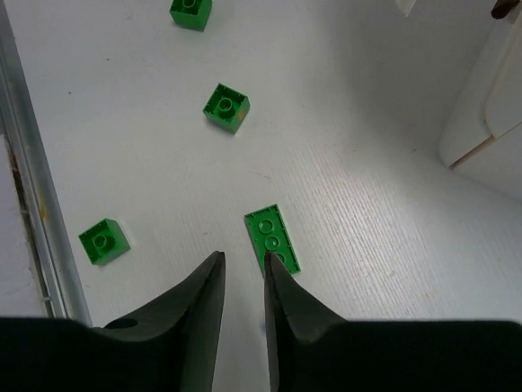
- In photo terms, if a rope tied to the dark green lego at pixel [103, 242] is pulled leftwards, does the dark green lego at pixel [103, 242] move toward the centre or away from the centre? Format: JSON
- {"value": "away from the centre"}
- If the dark green lego at pixel [103, 242] were nudged slightly to the left in the image, would the gap between it and the small green lego at pixel [227, 107] in the photo shrink? Format: JSON
- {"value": "no"}
